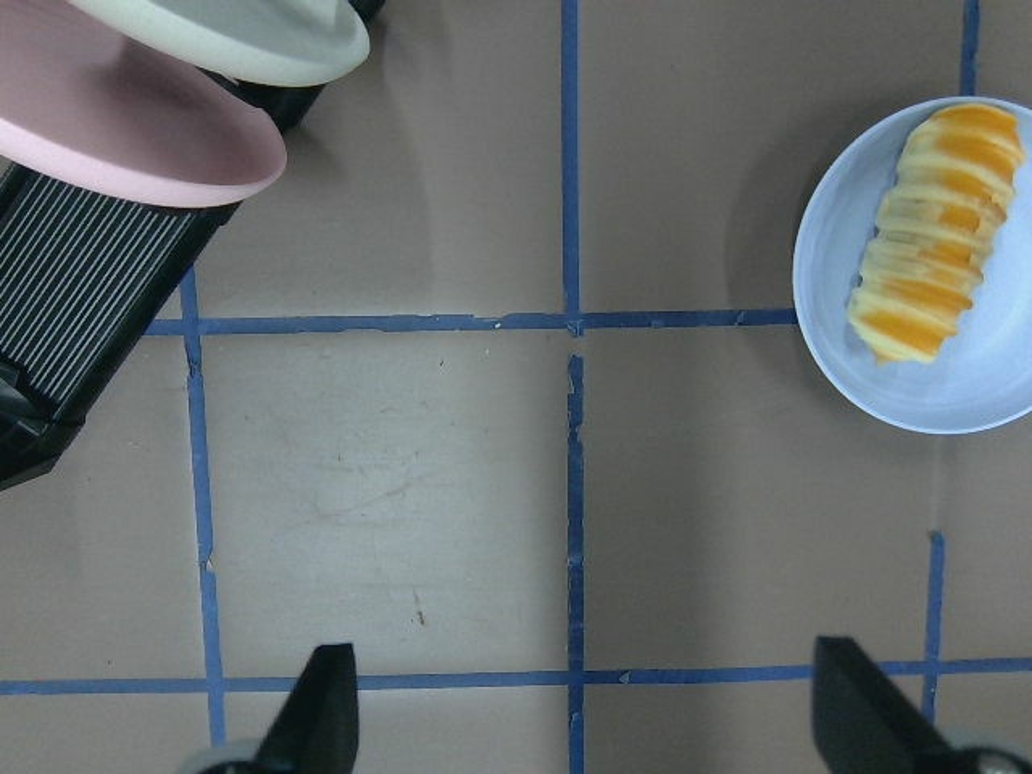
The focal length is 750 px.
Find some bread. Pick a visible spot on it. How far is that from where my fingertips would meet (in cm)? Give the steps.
Where the fingertips would meet: pixel (578, 658), depth ≈ 16.0 cm
Bread: pixel (944, 210), depth ≈ 42.2 cm
Ahead = object depth - fingertip depth = 42.2 - 16.0 = 26.2 cm
Right of the fingertips ≈ 22.7 cm
Down from the fingertips ≈ -15.9 cm
Total distance = sqrt(ahead^2 + right^2 + down^2) = sqrt(26.2^2 + 22.7^2 + (-15.9)^2) = 38.1 cm
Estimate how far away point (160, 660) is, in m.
0.50
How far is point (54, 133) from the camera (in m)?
0.30
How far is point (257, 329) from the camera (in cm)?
47.1
